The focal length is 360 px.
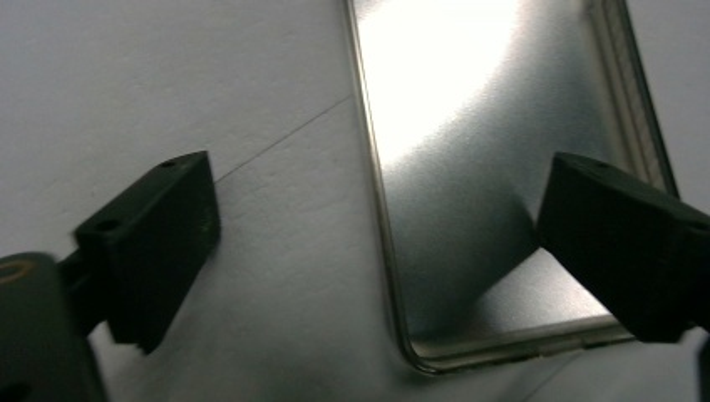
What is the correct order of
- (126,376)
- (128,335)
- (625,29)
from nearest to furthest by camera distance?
(128,335) → (126,376) → (625,29)

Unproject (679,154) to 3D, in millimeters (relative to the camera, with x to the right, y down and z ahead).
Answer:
(94, -14, 105)

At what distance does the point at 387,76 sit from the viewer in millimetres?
105

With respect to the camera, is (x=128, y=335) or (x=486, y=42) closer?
(x=128, y=335)

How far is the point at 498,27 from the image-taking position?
10.9cm

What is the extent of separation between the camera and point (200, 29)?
0.105m

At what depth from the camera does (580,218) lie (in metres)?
0.076

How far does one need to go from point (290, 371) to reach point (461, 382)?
44mm

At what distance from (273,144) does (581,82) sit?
3.64 inches

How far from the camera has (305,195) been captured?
9.9cm

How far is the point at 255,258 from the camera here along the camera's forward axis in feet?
0.313

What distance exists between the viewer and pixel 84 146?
98 mm

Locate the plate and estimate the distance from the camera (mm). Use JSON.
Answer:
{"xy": [469, 168], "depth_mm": 102}

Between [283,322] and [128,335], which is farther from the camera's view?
[283,322]

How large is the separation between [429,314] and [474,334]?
0.042ft

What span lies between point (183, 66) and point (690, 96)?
0.150m

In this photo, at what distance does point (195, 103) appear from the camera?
101mm

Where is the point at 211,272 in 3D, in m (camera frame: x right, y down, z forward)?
(-0.037, 0.018, 0.095)
